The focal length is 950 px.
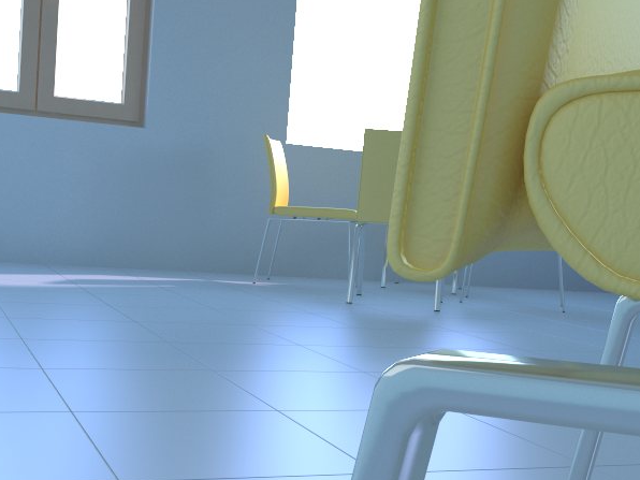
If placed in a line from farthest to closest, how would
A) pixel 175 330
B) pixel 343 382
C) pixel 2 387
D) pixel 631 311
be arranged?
1. pixel 175 330
2. pixel 343 382
3. pixel 2 387
4. pixel 631 311

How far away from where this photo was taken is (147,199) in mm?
4847

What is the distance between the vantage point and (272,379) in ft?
6.35

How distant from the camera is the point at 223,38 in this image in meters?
4.96

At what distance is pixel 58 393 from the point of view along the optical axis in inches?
64.4

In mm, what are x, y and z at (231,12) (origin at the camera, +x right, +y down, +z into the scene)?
(-457, -1166, 4970)

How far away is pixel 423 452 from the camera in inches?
7.8

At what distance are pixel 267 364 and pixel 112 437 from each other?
79 centimetres

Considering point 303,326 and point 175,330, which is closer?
point 175,330

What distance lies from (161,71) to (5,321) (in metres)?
2.58

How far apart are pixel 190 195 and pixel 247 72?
2.33 ft

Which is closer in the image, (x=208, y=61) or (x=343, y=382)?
(x=343, y=382)

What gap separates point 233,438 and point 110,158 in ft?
11.7

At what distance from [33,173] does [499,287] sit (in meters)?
2.76

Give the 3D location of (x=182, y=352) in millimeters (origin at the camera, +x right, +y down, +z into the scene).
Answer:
(-321, 262, 2197)

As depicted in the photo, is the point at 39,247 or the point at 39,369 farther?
the point at 39,247

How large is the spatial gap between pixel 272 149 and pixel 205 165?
61 centimetres

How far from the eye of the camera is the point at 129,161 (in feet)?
15.7

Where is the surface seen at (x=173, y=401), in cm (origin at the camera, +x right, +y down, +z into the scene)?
(-26, 28, 164)

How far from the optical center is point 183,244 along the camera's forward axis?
194 inches

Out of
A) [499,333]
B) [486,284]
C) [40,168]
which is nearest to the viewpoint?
[499,333]

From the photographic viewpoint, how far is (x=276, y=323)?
9.61 feet

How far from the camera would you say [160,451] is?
1.30 m
